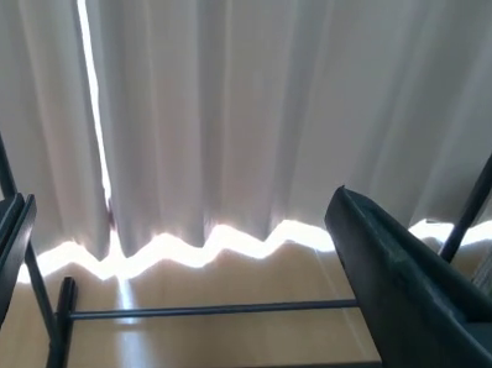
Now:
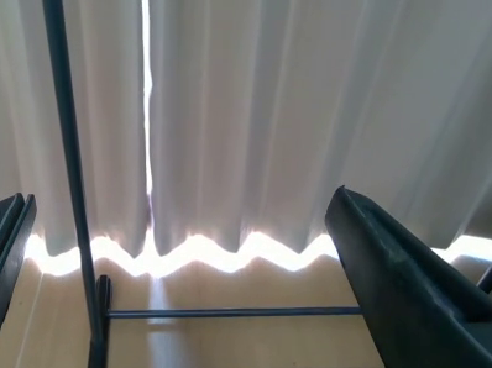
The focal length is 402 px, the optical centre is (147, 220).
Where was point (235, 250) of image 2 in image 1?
[201, 244]
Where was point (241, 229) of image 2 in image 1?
[204, 223]
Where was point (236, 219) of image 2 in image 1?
[199, 214]
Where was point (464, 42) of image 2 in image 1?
[402, 25]
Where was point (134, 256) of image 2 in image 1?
[100, 259]
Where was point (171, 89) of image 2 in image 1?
[116, 89]
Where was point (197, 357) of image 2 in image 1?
[159, 355]
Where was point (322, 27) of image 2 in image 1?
[259, 18]
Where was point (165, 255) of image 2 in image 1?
[131, 256]
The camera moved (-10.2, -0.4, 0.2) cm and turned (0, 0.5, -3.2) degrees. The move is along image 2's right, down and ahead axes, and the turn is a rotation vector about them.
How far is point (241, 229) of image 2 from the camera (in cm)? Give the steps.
In image 1: (204, 223)
Lens distortion: small
Without the rotation = (204, 223) rotated by (0, -0.5, 3.2) degrees = (200, 226)
Parallax in x = 200 - 241 = -41 px
Pixels from centre = 200 - 147 = 53 px
Depth = (focal length * move right - pixels from centre * move ahead) / parallax = (402 * (-10.2) - 53 * 0.2) / (-41) = (-4100.4 - 10.6) / (-41) = -4111 / (-41) = 100.3 cm
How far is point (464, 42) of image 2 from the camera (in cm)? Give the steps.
In image 1: (402, 25)
Lens distortion: too large to triangulate
Depth ≈ 72.5 cm
